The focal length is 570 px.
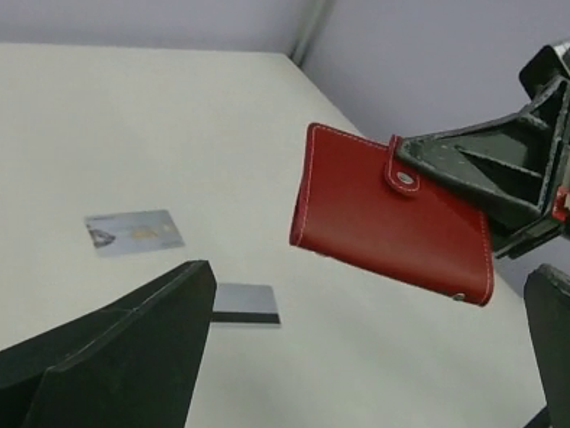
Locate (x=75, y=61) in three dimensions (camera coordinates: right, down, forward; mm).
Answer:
(-265, -196, 761)

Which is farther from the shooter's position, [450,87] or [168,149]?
[450,87]

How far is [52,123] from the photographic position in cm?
65.7

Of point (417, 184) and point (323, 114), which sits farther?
point (323, 114)

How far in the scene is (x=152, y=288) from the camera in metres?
0.127

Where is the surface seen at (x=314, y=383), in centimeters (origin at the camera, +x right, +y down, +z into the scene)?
(2.8, 15.7, 52.4)

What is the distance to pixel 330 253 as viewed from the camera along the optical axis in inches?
10.02

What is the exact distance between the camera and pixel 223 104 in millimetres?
817

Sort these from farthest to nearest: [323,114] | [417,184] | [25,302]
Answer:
[323,114] → [25,302] → [417,184]

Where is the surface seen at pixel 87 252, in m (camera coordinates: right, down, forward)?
(-0.178, 0.035, 0.544)

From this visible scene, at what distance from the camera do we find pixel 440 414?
0.548 metres

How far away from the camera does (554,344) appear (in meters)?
0.119

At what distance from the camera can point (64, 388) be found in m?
0.085

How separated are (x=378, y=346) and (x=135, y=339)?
0.506m

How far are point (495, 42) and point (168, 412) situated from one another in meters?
0.768

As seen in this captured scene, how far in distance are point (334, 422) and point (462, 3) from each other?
0.608m

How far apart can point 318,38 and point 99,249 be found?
627 mm

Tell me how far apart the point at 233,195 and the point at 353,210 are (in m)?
0.425

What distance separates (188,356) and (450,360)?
527 millimetres

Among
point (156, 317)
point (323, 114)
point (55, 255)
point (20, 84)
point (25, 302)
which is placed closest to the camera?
point (156, 317)

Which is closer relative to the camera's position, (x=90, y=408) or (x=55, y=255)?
(x=90, y=408)

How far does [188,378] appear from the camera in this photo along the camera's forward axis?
0.137 meters

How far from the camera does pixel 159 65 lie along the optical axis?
0.830 meters
